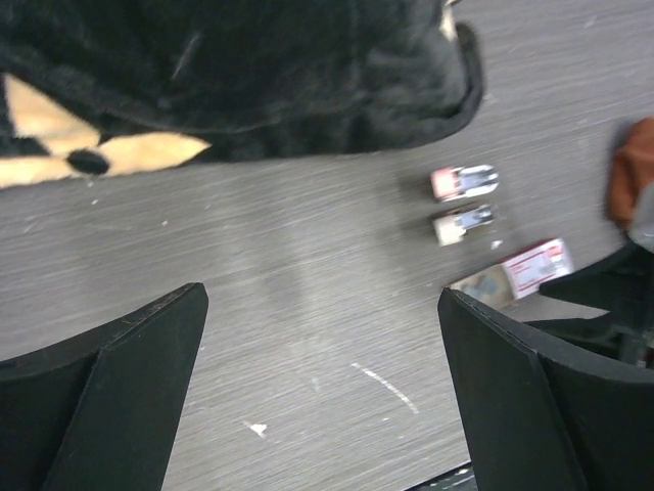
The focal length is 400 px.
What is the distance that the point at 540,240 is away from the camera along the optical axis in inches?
15.98

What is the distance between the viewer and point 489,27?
0.406 metres

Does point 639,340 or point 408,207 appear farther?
point 408,207

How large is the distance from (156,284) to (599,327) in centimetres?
32.5

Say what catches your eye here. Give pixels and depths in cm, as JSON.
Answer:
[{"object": "tabletop", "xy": [388, 387], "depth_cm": 36.4}]

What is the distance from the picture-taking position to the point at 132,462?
0.306 ft

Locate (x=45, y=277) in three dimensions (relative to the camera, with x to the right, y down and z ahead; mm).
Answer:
(-219, 24, 308)

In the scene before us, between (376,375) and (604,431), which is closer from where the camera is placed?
(604,431)

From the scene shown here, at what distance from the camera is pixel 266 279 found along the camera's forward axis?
34.5cm

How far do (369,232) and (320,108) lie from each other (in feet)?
0.398

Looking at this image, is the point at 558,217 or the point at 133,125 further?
the point at 558,217

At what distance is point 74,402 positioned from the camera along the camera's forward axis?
0.071m

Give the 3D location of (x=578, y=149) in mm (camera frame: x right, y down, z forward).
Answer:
(268, -103, 422)

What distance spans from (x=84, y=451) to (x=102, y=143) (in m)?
0.255

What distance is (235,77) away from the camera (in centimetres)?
23.9

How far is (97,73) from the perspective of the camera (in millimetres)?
211

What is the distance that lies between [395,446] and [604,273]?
0.226 meters

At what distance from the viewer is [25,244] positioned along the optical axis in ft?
1.003
